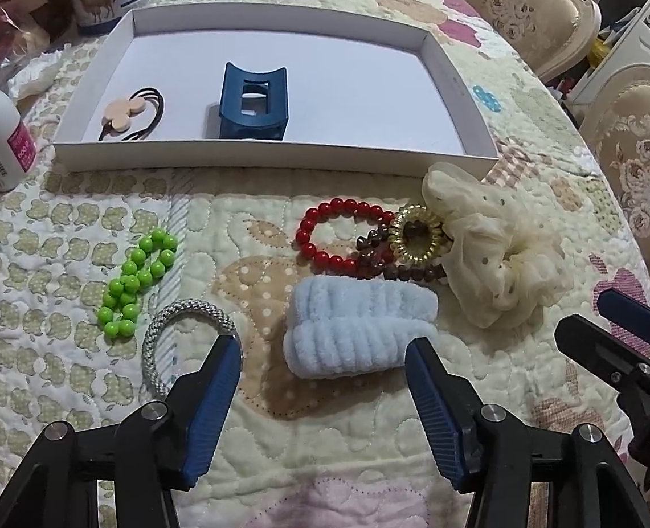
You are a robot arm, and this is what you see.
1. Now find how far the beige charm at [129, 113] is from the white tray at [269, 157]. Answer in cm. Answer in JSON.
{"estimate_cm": 12.8}
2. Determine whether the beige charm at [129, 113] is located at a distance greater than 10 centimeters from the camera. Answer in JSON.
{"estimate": true}
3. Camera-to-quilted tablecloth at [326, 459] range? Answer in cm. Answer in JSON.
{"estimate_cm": 16.9}
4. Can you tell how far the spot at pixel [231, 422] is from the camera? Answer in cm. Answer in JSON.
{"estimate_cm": 16.8}
